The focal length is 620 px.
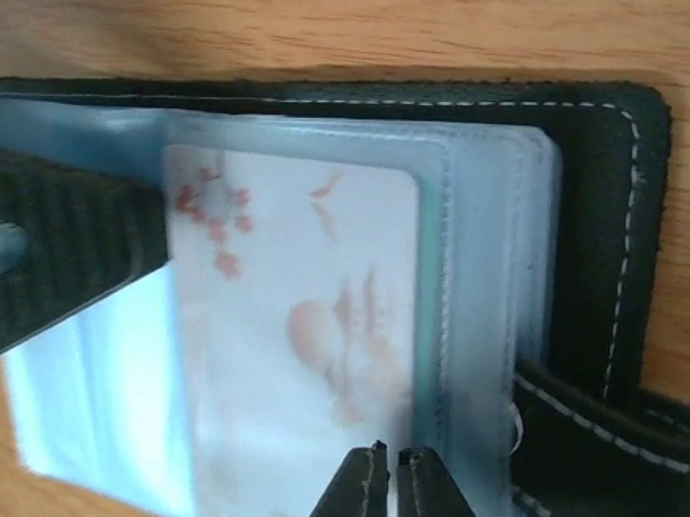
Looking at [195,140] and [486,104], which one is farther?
[195,140]

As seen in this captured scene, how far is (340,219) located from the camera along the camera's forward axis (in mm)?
100

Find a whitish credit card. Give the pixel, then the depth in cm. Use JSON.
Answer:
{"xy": [291, 313], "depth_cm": 11.0}

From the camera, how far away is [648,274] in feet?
0.26

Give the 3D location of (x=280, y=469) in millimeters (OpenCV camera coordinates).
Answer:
(-12, 41, 121)

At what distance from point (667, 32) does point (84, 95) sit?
0.382ft

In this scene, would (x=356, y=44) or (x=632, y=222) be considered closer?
(x=632, y=222)

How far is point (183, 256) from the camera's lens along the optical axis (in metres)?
0.12

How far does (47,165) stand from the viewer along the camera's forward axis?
100mm

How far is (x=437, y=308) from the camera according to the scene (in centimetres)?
9.2

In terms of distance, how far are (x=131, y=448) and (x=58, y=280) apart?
0.226 feet

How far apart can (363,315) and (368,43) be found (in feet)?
0.14

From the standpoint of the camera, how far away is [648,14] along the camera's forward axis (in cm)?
7.3

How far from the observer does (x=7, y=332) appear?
9.5 cm

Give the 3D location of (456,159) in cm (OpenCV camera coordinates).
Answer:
(1.6, -1.4, 8.6)

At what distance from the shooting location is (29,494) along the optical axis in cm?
21.0

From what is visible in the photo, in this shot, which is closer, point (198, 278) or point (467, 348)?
point (467, 348)
